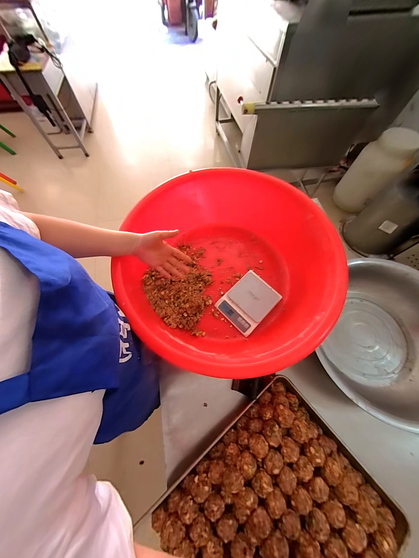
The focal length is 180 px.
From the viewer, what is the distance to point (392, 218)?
5.048 feet

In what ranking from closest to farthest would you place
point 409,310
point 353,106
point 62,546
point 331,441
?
point 62,546 → point 331,441 → point 409,310 → point 353,106

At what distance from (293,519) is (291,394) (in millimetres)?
232

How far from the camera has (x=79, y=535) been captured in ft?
0.557

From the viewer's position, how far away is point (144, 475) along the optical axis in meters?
0.982

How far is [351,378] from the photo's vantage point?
562 mm

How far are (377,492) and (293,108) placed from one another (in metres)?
1.802

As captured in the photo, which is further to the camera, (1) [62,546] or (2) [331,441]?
(2) [331,441]

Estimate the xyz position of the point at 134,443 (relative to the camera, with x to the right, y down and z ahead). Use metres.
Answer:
(-0.450, 0.991, 1.109)

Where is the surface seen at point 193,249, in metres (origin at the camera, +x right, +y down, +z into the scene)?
(-0.063, -0.118, 0.730)

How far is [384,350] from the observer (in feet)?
1.988

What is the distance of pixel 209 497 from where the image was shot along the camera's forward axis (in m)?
0.414

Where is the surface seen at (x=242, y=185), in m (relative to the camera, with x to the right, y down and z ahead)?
(0.116, -0.329, 0.647)

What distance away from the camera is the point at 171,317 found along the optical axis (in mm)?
546

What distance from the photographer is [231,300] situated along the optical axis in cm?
62.1

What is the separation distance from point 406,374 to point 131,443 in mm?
1397

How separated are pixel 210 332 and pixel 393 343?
2.019ft

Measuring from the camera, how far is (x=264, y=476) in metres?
0.411

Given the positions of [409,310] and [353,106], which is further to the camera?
[353,106]

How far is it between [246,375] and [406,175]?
2452 millimetres

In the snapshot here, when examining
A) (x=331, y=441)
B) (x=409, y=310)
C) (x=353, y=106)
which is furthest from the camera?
(x=353, y=106)

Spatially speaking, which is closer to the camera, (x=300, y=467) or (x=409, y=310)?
(x=300, y=467)

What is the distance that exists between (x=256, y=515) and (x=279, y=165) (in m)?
1.966
